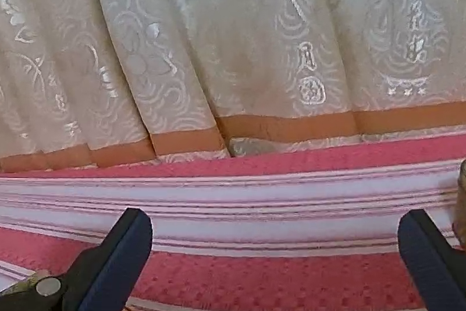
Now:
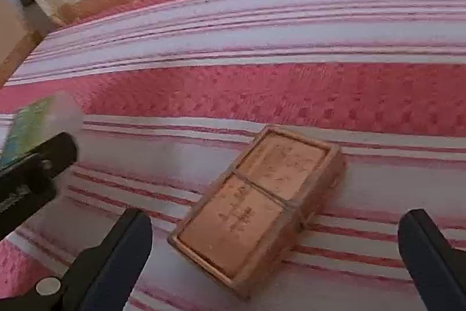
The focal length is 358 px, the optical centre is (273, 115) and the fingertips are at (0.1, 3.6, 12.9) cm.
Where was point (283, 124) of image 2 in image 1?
[145, 299]
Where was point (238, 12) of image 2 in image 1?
[124, 200]
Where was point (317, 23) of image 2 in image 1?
[181, 218]
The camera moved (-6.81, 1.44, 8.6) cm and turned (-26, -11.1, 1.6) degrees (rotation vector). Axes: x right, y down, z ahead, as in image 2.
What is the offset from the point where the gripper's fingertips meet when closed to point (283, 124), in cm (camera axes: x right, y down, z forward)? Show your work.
Same point in image 1: (145, 299)
Lens distortion: too large to triangulate
Depth ~ 19.3 cm
Right of the camera = (x - centre x) * depth / focal length = (283 - 273) * 19.3 / 358 = 0.5 cm
Down from the camera = (y - centre y) * depth / focal length = (124 - 115) * 19.3 / 358 = 0.5 cm
Offset = (right, down, depth) - fingertips = (0.5, 0.5, 19.3) - (0.1, 3.6, 12.9) = (0.4, -3.1, 6.4) cm
Would closing now pinch that exact spot? no
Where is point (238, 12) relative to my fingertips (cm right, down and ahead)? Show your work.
Same point in image 1: (124, 200)
Lens distortion: too large to triangulate
Depth ~ 30.2 cm
Right of the camera ~ -3.0 cm
Down from the camera ~ -8.9 cm
Offset = (right, down, depth) - fingertips = (-3.0, -8.9, 30.2) - (0.1, 3.6, 12.9) = (-3.1, -12.5, 17.3) cm
Would closing now pinch that exact spot? no
